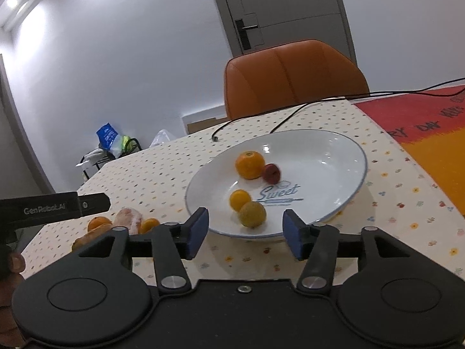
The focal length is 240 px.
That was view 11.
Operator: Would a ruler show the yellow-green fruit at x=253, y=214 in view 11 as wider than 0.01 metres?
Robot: yes
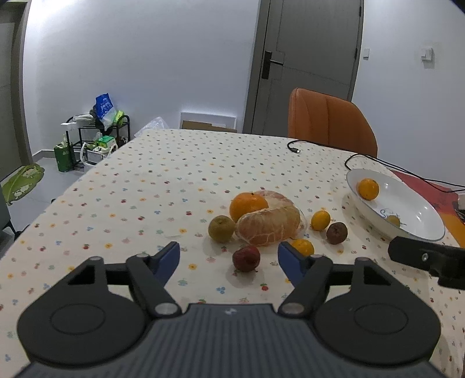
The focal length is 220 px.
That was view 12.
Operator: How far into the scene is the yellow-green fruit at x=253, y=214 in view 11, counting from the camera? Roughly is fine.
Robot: Close to 0.23 metres.
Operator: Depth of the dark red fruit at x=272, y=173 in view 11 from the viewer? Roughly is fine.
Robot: Estimated at 0.29 metres.
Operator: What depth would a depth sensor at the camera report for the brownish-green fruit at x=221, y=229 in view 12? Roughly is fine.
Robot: It's about 0.21 metres away.
